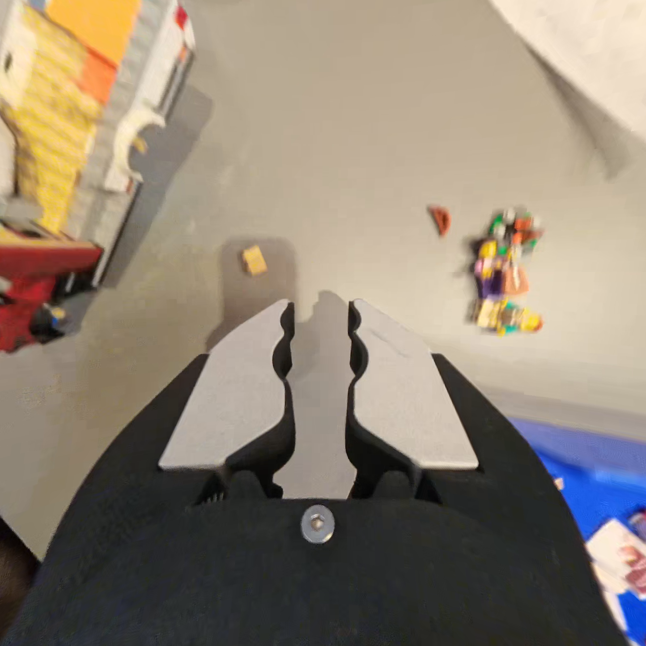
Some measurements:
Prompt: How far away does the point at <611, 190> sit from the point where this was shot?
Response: It's roughly 8 inches from the lens.

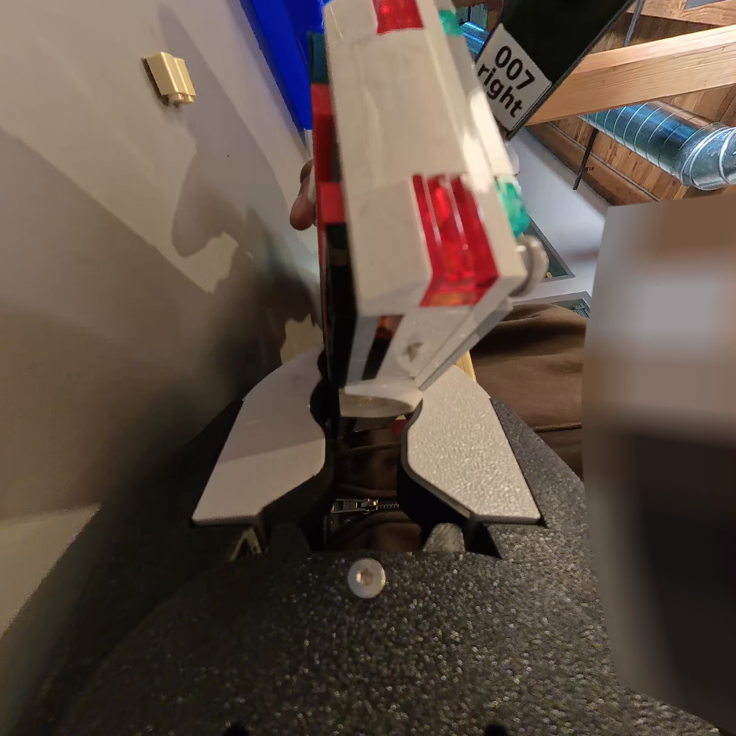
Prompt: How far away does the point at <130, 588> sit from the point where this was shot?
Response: It's roughly 2 inches from the lens.

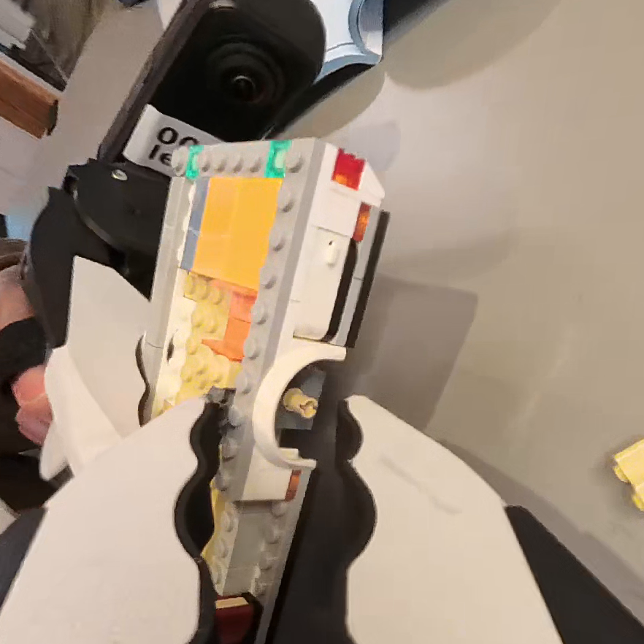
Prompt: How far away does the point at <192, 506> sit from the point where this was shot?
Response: It's roughly 4 inches from the lens.

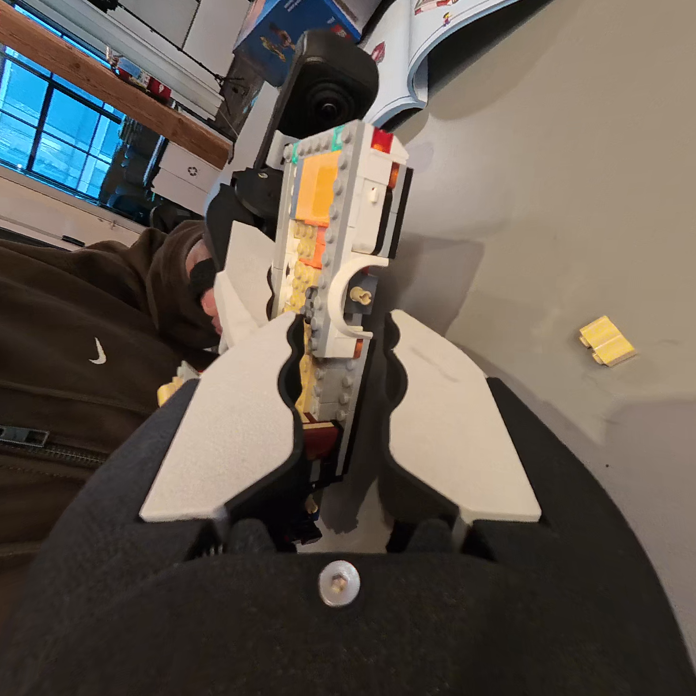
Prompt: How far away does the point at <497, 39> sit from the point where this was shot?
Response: It's roughly 9 inches from the lens.

